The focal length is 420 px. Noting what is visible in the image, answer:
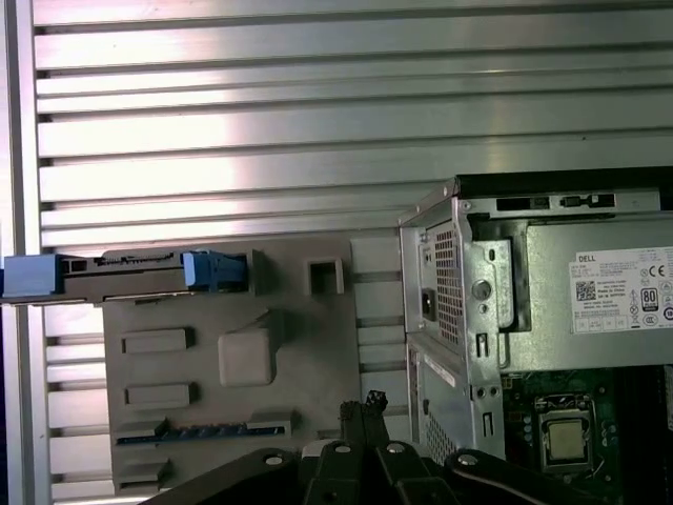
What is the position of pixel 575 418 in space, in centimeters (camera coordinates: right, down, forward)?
(20.4, 13.6, 35.0)

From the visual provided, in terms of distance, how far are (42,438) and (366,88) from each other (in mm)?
421

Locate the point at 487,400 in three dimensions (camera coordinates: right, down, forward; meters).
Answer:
(0.073, 0.069, 0.200)

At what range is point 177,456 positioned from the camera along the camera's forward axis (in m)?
0.357

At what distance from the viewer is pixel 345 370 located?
364 mm

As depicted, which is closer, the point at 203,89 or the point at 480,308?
the point at 480,308

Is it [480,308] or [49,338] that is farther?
[49,338]

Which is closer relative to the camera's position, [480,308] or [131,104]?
[480,308]

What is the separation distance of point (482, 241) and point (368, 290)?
179mm

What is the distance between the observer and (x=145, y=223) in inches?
14.57

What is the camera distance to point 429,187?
0.375 meters

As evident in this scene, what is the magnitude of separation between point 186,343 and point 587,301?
0.971ft

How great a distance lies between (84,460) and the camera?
36.1 cm

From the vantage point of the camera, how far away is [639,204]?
0.682 ft

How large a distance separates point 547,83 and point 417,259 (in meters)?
0.204

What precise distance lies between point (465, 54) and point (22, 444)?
526 millimetres

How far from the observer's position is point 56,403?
0.362 m

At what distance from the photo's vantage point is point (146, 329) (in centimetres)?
35.8

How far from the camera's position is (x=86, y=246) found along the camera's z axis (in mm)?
369

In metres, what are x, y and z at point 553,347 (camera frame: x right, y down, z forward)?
(0.113, 0.046, 0.215)

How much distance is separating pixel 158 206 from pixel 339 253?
16.6 centimetres
